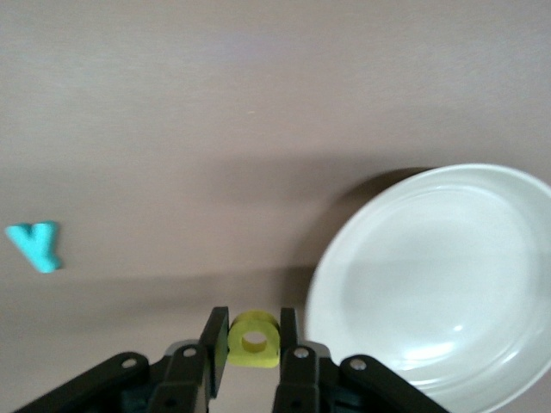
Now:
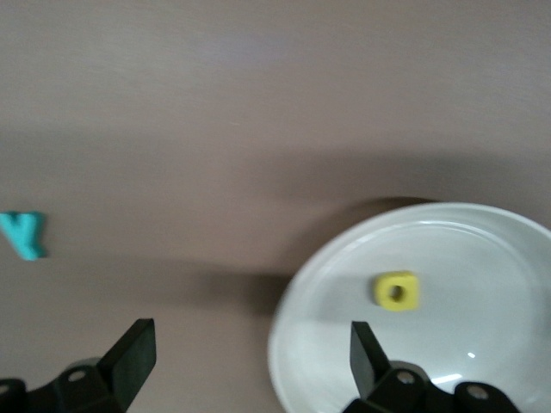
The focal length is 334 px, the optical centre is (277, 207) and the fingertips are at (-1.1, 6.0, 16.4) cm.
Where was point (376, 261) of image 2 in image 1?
[389, 236]
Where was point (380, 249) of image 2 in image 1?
[390, 224]
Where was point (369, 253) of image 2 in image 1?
[382, 230]
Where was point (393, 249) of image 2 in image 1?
[403, 223]
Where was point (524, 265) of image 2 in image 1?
[523, 225]
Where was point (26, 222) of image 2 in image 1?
[41, 232]
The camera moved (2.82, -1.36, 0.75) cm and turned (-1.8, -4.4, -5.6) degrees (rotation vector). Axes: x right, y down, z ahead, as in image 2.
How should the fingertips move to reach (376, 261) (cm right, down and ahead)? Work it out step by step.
Same point in image 1: (389, 236)
Lens distortion: small
Corrected for the turn = (389, 236) rotated by (1.8, 4.4, 5.6) degrees = (415, 238)
Parallax in x = 415 - 376 = 39 px
Pixels from centre = 415 - 277 = 138 px
Depth = (focal length × move right - pixels from centre × move ahead) / parallax = (334 × 2.82 - 138 × 0.75) / 39 = (941.88 - 103.5) / 39 = 838.38 / 39 = 21.5 cm
Right of the camera = (x - centre x) × depth / focal length = (376 - 277) × 21.5 / 334 = 6.4 cm
Down from the camera = (y - centre y) × depth / focal length = (261 - 207) × 21.5 / 334 = 3.5 cm
From the fingertips = (right, down, depth) - fingertips = (6.4, 3.5, 21.5) - (-1.1, 6.0, 16.4) = (7.5, -2.5, 5.1) cm
Would closing now pinch that exact spot? no
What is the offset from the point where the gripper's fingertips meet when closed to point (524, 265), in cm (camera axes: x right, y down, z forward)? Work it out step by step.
Same point in image 1: (523, 225)
Lens distortion: small
Corrected for the turn = (523, 225) rotated by (1.8, 4.4, 5.6) degrees = (562, 242)
Parallax in x = 562 - 524 = 38 px
Pixels from centre = 562 - 277 = 285 px
Depth = (focal length × move right - pixels from centre × move ahead) / parallax = (334 × 2.82 - 285 × 0.75) / 38 = (941.88 - 213.75) / 38 = 728.13 / 38 = 19.2 cm
Right of the camera ≈ 14.4 cm
Down from the camera ≈ 3.4 cm
From the fingertips = (right, down, depth) - fingertips = (14.4, 3.4, 19.2) - (-1.1, 6.0, 16.4) = (15.5, -2.6, 2.8) cm
Would closing now pinch that exact spot? no
